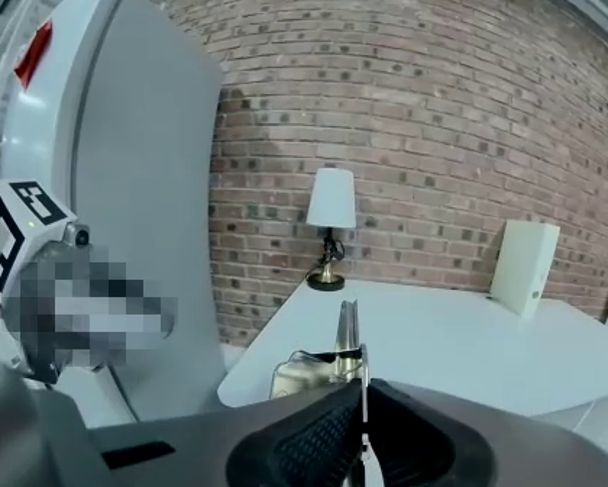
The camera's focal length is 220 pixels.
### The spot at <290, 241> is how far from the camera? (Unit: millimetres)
approximately 863mm

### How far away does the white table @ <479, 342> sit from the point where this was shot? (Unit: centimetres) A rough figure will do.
approximately 38cm

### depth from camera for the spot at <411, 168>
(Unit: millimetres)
approximately 715mm

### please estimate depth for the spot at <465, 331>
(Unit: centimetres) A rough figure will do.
approximately 43cm

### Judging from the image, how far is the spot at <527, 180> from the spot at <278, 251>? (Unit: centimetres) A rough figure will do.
approximately 108cm

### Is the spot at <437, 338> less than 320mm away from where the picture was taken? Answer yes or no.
no

